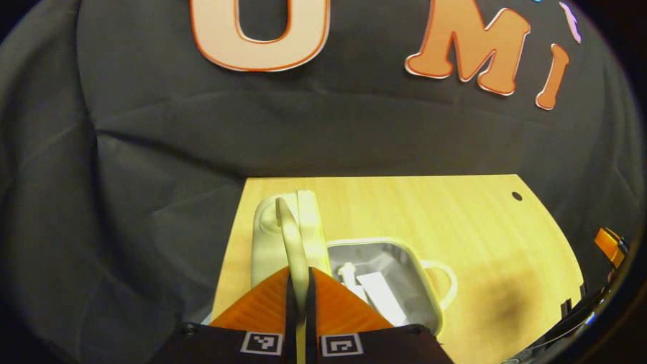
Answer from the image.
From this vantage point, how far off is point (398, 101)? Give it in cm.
46.3 centimeters or so.
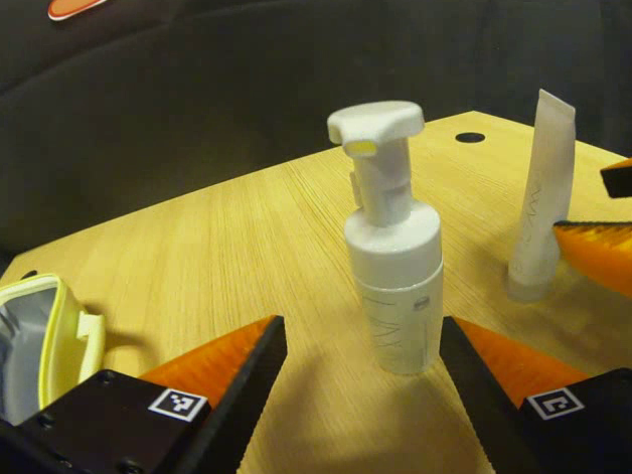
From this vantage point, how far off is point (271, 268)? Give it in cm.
35.5 centimeters or so.
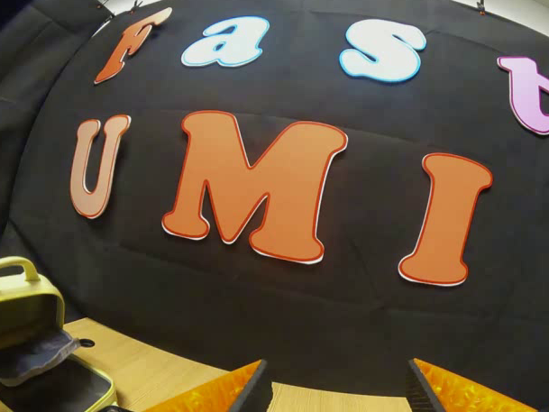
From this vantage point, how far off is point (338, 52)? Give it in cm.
56.9 centimeters or so.
